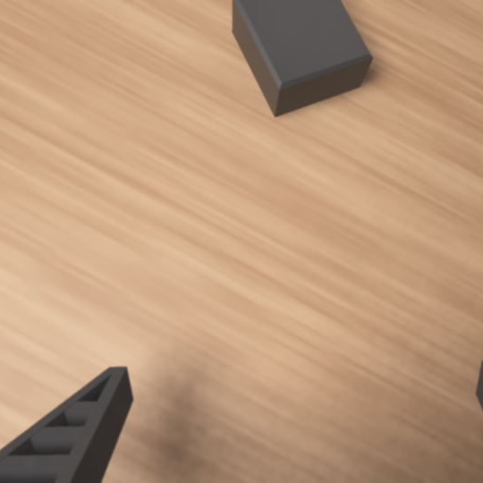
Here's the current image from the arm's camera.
(1) closer to the fingers: point column 352, row 219 or the block
Solution: point column 352, row 219
(2) From the end effector's own viewpoint, up or down to point at point column 232, row 191?
Solution: up
(3) Should the jaws be shifted right to match up with point column 228, row 287? Yes or no?
Solution: No.
(4) In the wrist-mounted camera's picture, how far above or below the tool's aim does point column 228, row 287 appear? Measure in millimetres. Number only. Use signs: + is up.
Solution: 4
